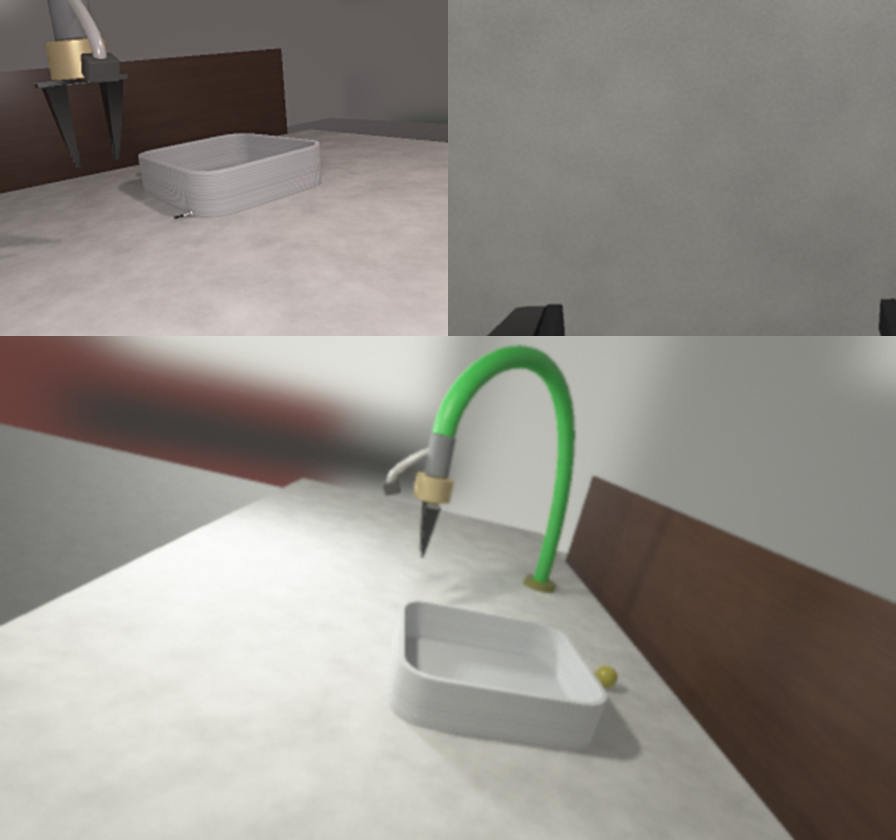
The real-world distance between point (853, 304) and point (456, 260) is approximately 113 mm.
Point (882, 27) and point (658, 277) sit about 94 mm from each other.
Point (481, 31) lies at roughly 231 mm from the camera.
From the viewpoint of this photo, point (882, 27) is 226 mm away.
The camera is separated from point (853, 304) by 264 mm.
